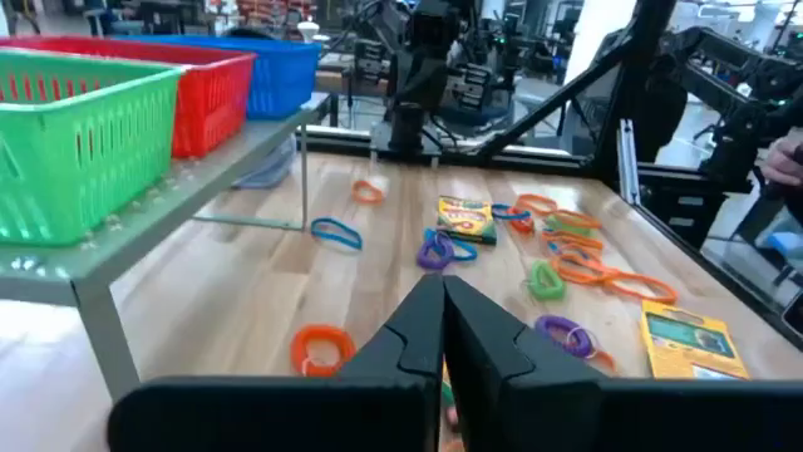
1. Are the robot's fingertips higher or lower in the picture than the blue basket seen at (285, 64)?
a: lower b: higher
a
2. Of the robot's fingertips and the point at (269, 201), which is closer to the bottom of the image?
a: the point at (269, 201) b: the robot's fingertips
b
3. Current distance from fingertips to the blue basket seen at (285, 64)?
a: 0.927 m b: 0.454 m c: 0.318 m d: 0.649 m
c
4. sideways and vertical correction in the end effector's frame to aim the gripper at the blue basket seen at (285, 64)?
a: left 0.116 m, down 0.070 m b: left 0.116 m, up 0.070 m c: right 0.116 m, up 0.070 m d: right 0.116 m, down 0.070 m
b
